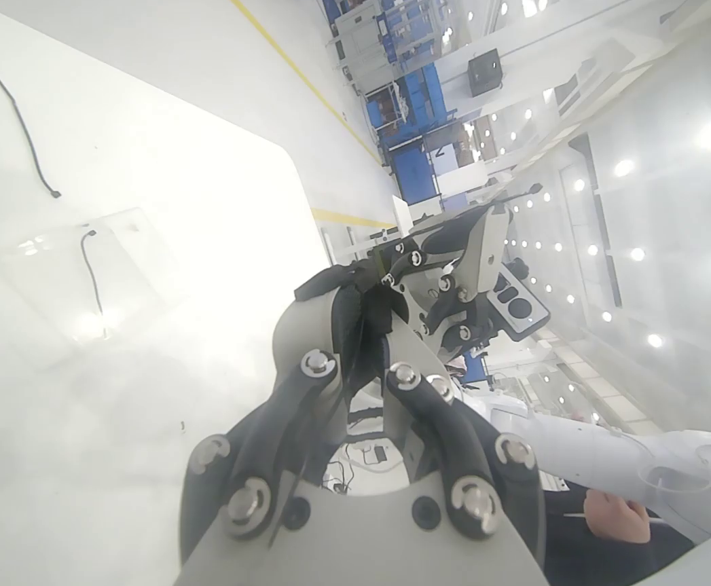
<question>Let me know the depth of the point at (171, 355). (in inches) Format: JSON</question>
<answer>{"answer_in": 12.7}</answer>
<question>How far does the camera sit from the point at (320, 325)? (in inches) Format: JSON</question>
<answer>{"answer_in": 4.2}</answer>
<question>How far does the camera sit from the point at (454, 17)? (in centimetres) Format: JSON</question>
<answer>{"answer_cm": 457.9}</answer>
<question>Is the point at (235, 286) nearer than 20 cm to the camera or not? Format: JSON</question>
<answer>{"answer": false}</answer>
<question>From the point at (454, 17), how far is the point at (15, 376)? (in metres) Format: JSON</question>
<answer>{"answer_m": 6.312}</answer>
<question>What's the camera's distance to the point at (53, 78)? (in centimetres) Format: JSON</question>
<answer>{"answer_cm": 29.4}</answer>
